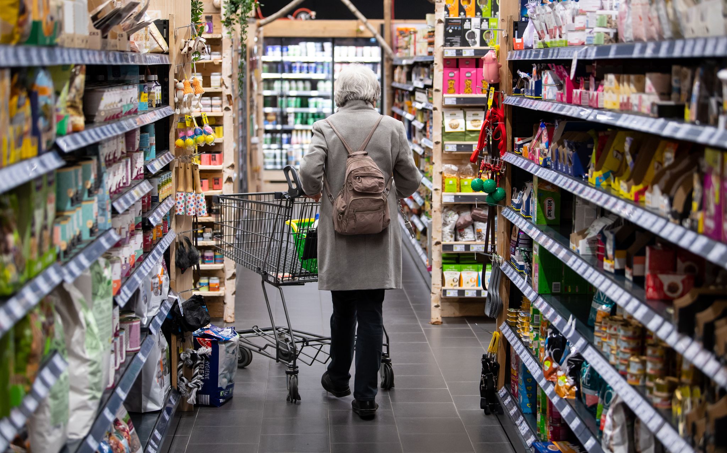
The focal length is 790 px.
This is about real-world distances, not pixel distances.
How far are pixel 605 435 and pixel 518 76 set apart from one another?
2.18m

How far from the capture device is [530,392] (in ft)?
13.5

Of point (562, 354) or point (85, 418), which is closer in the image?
point (85, 418)

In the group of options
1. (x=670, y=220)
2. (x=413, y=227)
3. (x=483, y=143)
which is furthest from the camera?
(x=413, y=227)

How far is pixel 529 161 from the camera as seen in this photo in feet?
12.5

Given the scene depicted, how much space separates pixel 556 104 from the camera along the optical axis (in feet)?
10.9

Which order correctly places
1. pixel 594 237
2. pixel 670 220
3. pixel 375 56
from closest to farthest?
1. pixel 670 220
2. pixel 594 237
3. pixel 375 56

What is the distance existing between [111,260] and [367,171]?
1.54 meters

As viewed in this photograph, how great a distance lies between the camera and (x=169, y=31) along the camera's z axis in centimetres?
422

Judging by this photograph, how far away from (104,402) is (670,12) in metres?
2.19

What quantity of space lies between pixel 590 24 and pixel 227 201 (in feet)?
10.4

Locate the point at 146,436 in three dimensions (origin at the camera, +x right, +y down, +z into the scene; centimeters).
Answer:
(-100, 97, 361)

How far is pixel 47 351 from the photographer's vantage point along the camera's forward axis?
7.18 feet

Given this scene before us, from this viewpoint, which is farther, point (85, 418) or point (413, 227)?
point (413, 227)

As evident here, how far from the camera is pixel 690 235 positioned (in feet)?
6.80

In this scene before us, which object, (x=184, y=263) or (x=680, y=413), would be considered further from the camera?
(x=184, y=263)

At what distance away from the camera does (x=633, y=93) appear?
8.58 ft

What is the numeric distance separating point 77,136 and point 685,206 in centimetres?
180

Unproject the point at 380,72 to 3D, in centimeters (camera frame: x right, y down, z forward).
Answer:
(29, -266, 1362)

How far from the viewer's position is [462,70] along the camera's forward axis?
20.7 ft

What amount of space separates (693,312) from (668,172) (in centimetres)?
47

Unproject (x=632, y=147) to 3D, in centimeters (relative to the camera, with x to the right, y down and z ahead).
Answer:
(96, -28, 280)

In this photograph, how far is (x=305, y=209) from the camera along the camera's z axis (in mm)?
4770
